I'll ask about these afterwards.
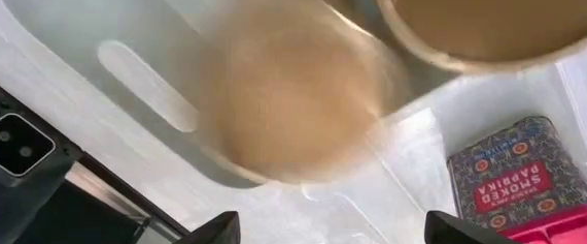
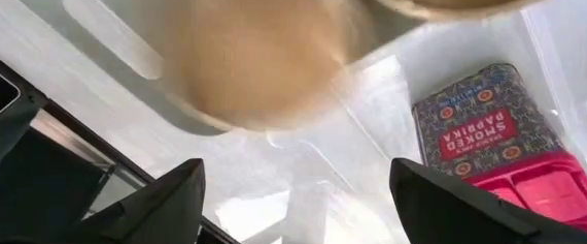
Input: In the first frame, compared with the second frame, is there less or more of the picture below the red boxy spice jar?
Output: less
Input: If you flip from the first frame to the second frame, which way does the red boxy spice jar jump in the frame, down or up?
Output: up
